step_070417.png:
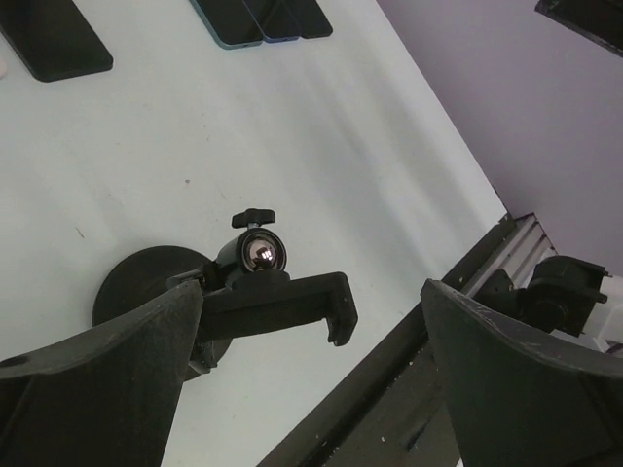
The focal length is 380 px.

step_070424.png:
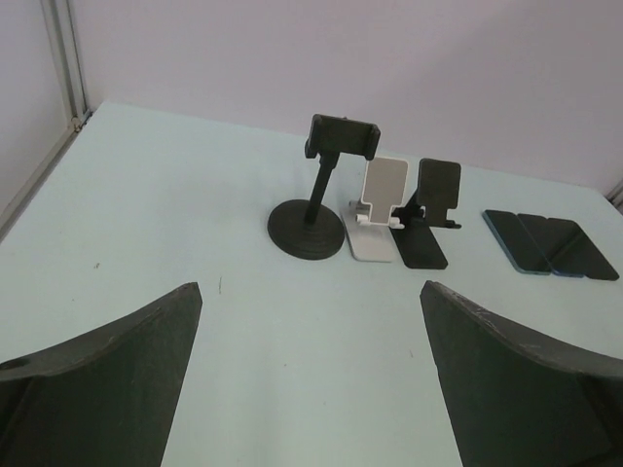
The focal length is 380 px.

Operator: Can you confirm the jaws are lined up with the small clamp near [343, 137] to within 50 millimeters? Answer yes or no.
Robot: No.
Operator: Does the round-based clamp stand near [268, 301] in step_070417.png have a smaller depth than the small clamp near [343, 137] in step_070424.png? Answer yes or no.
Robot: Yes.
